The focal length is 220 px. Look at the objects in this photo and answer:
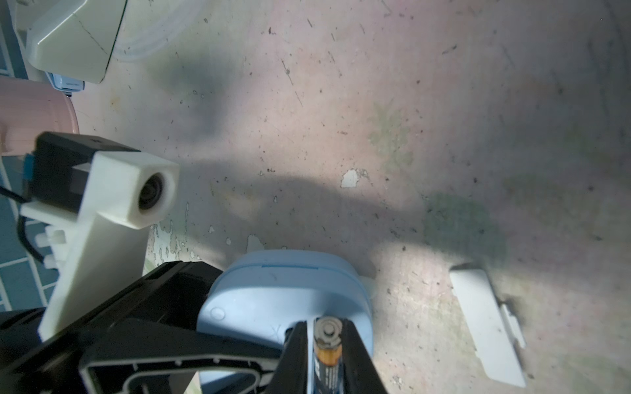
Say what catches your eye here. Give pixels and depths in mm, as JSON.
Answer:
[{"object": "small white cover plate", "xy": [485, 320], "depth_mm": 111}, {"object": "battery", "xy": [328, 344], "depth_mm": 76}]

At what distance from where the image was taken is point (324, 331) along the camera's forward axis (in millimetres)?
79

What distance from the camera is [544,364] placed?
0.105 metres

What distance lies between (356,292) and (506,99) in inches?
3.99

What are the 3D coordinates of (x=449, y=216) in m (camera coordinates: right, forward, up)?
(0.066, 0.112, -0.006)

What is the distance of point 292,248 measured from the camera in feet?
0.540

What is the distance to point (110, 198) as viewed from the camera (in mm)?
93

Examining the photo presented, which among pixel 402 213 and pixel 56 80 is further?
pixel 56 80

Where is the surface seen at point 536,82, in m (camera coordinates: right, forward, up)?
(0.087, 0.088, 0.045)

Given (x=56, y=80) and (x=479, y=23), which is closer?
(x=479, y=23)

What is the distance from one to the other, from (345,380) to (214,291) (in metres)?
0.067

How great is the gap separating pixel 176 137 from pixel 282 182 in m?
0.123

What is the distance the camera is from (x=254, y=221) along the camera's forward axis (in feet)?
0.585

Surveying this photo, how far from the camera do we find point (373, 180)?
0.414 ft

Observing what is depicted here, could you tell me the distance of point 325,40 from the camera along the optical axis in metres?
0.124

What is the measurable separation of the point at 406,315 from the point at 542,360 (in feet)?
0.201

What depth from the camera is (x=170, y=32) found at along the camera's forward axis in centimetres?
18.2
